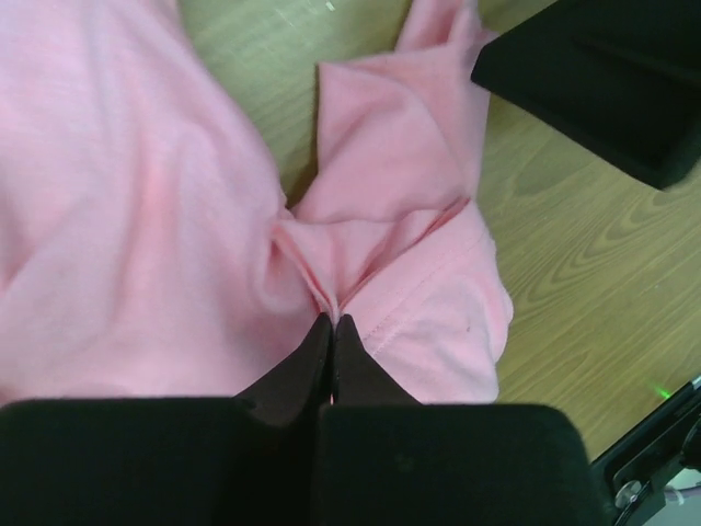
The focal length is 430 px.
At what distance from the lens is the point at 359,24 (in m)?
0.17

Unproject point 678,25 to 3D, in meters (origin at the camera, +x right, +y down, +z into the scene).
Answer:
(0.082, -0.061, 0.108)

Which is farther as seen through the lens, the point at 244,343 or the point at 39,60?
the point at 244,343

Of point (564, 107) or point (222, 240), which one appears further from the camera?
point (222, 240)

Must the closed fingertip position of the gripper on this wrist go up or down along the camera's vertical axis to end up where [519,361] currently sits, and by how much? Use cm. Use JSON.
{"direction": "down", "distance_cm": 4.1}

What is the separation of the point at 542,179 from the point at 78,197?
0.724 ft

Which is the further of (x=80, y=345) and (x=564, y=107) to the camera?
(x=80, y=345)

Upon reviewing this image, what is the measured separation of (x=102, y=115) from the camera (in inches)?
5.88

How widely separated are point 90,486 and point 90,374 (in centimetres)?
16.9

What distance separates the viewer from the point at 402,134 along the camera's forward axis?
179 mm

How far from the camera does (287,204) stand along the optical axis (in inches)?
7.37

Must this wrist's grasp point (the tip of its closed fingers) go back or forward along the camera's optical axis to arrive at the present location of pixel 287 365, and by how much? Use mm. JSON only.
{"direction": "back", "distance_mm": 53}

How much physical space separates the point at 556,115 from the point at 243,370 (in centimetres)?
15.5

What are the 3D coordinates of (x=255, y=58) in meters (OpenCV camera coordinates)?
(-0.038, -0.081, 0.164)

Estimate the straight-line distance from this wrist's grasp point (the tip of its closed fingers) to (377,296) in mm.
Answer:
24

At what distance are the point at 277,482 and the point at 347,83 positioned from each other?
15.7 cm

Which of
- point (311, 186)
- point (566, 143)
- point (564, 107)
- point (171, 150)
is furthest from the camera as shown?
point (566, 143)

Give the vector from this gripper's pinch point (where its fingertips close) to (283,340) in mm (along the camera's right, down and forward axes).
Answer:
(-24, 13, 37)

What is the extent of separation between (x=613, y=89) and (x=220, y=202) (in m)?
0.14

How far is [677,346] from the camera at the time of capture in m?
0.34

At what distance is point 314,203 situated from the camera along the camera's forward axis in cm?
17.9

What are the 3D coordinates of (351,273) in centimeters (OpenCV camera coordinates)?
(-0.1, 0.2, 17.1)

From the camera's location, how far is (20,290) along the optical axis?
154 millimetres

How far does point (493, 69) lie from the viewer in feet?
0.49

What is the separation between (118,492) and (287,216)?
15.6cm

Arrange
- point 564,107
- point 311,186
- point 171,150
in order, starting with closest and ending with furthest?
point 564,107
point 171,150
point 311,186

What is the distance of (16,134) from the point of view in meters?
0.14
